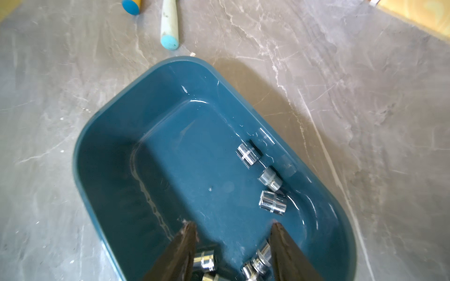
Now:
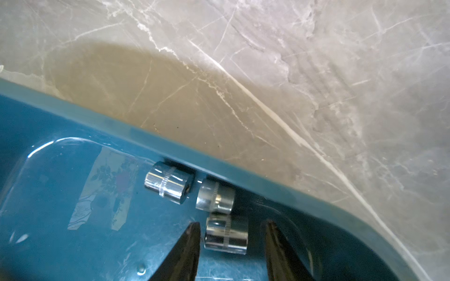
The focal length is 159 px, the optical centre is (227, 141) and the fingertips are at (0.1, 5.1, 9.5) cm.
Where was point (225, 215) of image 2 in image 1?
[273, 192]
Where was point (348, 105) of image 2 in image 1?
[382, 181]
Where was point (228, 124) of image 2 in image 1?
[298, 148]
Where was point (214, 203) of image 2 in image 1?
[270, 182]
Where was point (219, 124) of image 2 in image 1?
[293, 144]
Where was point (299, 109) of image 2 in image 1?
[347, 164]
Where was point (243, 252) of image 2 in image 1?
[281, 213]
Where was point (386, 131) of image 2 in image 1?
[401, 212]
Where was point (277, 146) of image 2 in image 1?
[322, 177]
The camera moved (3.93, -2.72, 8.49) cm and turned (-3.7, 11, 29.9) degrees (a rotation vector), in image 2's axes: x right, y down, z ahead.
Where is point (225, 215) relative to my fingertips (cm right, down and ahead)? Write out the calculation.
Same point in image 1: (273, 192)
Lens distortion: small
With the camera's turn undone = (273, 192) rotated by (3.7, -11, -29.9) degrees = (258, 159)
Shift in y = 159 − 215 = -56 px
Pixels from centre = 159 − 141 = 18 px
Depth = (focal length × move down − pixels from centre × move ahead) ÷ shift = (159 × (-2.72) − 18 × 8.49) ÷ (-56) = (-432.48 − 152.82) ÷ (-56) = -585.3 ÷ (-56) = 10.5 cm
Right of the camera ≈ -0.2 cm
Down from the camera ≈ 4.5 cm
Offset = (right, down, depth) − fingertips = (-0.2, 4.5, 10.5) − (0.1, 5.1, 9.5) = (-0.3, -0.6, 1.0) cm
Would closing now pinch that exact spot? maybe
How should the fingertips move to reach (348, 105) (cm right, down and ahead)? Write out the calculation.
Same point in image 1: (382, 181)
Lens distortion: small
With the camera's turn undone = (382, 181) rotated by (3.7, -11, -29.9) degrees = (329, 102)
Shift in x = 329 − 348 = -19 px
Pixels from centre = 329 − 227 = 102 px
Depth = (focal length × move right − pixels from centre × move ahead) ÷ shift = (159 × 3.93 − 102 × 8.49) ÷ (-19) = (624.87 − 865.98) ÷ (-19) = -241.11 ÷ (-19) = 12.7 cm
Right of the camera ≈ 9.7 cm
Down from the camera ≈ -2.6 cm
Offset = (right, down, depth) − fingertips = (9.7, -2.6, 12.7) − (0.1, 5.1, 9.5) = (9.6, -7.7, 3.2) cm
Would closing now pinch that exact spot? no
